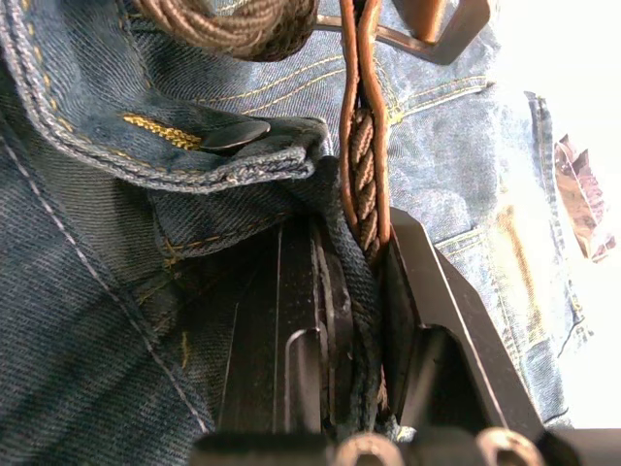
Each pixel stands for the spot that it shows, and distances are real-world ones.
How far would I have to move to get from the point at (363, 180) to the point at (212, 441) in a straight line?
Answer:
4.5 centimetres.
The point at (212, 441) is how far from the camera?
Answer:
4.9 centimetres.
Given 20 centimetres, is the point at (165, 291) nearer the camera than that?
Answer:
Yes.
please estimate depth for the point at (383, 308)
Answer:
6.9 centimetres.
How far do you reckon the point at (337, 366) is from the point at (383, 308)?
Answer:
1.3 centimetres.
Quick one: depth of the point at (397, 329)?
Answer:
6.3 centimetres.
